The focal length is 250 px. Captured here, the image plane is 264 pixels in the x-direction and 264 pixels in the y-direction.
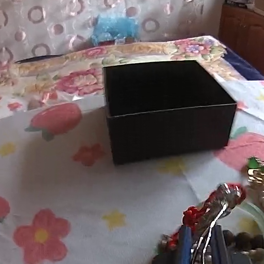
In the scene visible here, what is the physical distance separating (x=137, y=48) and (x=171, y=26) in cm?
87.6

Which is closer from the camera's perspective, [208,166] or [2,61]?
[208,166]

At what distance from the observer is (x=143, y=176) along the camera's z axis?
0.235m

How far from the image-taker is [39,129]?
317 mm

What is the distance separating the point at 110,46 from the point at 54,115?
115.1cm

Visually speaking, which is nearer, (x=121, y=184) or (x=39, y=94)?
(x=121, y=184)

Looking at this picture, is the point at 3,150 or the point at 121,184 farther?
the point at 3,150

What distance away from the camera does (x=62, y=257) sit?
173 mm

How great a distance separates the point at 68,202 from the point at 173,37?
212.9cm

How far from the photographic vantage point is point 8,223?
0.664 feet

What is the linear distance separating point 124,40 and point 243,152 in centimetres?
179.1

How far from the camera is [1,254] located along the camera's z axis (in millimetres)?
176

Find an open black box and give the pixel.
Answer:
(167, 110)

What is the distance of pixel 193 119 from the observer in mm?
230

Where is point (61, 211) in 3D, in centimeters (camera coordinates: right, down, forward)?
(-6.6, 6.7, 20.9)

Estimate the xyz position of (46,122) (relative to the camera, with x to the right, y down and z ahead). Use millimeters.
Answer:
(-118, -17, 330)

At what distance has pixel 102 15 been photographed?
1.927 metres

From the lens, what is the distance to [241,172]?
0.229 metres
